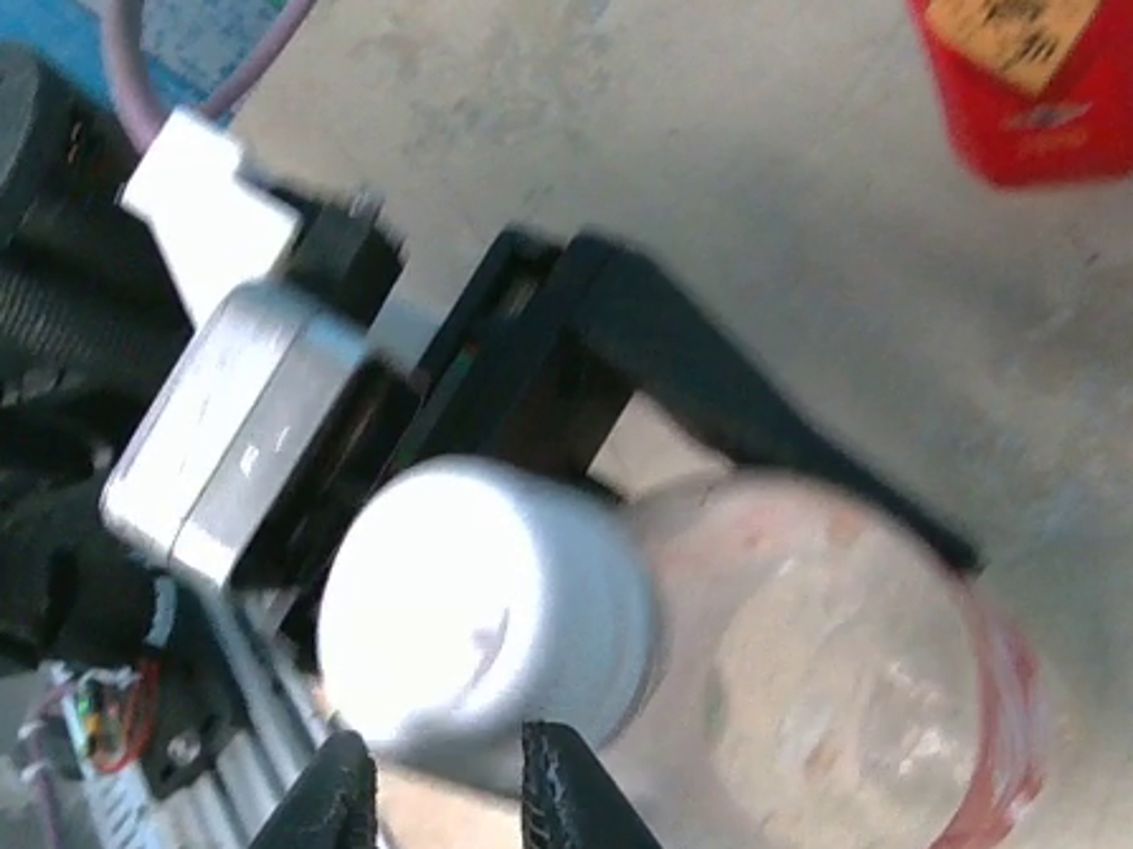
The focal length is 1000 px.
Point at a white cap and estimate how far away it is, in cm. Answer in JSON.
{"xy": [487, 604], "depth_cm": 9.6}
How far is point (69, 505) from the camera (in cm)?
28.8
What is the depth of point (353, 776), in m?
0.08
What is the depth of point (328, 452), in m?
0.14
